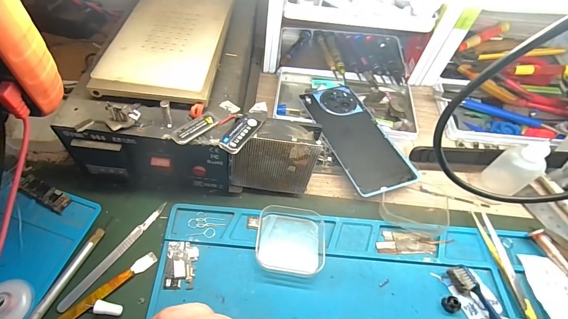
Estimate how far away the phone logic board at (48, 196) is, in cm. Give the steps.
Opposite edges: (20, 180), (67, 206)
Actual size ≈ 5.6 cm
Apparent size = √((67 - 20)² + (206 - 180)²) = 54 px
Focal length ≈ 320 px
Depth = focal length × actual size / apparent size = 320 × 5.6 / 54 = 33.2 cm
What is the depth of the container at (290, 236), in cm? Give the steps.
Opposite edges: (291, 207), (292, 275)
Actual size ≈ 6.5 cm
Apparent size = √((292 - 291)² + (275 - 207)²) = 68 px
Depth = focal length × actual size / apparent size = 320 × 6.5 / 68 = 30.6 cm
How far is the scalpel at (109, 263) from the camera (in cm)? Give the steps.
Opposite edges: (58, 311), (166, 203)
Actual size ≈ 14.7 cm
Apparent size = √((166 - 58)² + (311 - 203)²) = 153 px
Depth = focal length × actual size / apparent size = 320 × 14.7 / 153 = 30.7 cm
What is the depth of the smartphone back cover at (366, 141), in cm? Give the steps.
Opposite edges: (325, 88), (392, 189)
Actual size ≈ 14.5 cm
Apparent size = √((392 - 325)² + (189 - 88)²) = 121 px
Depth = focal length × actual size / apparent size = 320 × 14.5 / 121 = 38.3 cm
